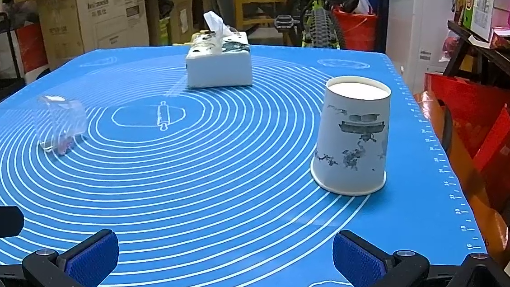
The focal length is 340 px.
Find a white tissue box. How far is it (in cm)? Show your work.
Position in the image: (212, 65)
Edge pixels: (185, 60), (250, 57)
Apparent size = √((250 − 185)² + (60 − 57)²) = 65 px
True size ≈ 8.9 cm
Depth = focal length × true size / apparent size = 340 × 8.9 / 65 = 46.6 cm
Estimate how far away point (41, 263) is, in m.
0.079
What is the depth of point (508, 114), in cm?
58.5
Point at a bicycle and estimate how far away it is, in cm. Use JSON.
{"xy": [320, 28], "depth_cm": 80.6}
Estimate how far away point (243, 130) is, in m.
0.360
